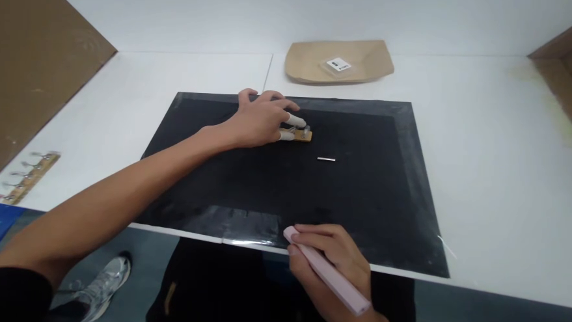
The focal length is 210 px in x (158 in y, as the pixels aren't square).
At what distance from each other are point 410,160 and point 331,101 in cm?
17.6

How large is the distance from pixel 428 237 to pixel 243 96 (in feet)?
1.106

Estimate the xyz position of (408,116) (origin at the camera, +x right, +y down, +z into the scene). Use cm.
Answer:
(20.2, -10.4, 37.1)

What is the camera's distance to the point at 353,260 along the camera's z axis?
0.233 metres

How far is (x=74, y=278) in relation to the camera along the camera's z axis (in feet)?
2.578

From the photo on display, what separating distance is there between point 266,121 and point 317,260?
0.204 metres

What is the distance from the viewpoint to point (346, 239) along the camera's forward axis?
25.1 cm

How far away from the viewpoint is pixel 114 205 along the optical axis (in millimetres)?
183

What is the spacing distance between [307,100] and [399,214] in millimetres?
270

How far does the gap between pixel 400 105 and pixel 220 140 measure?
0.328 m

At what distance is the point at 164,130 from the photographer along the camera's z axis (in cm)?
34.8

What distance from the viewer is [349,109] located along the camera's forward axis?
376 mm

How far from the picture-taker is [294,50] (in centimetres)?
38.4

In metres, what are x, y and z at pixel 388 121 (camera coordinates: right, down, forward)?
(0.168, -0.091, 0.367)

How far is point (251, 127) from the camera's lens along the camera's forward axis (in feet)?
0.787

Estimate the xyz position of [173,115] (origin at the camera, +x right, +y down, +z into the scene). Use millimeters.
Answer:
(-221, -118, 360)

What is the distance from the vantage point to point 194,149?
21.6cm
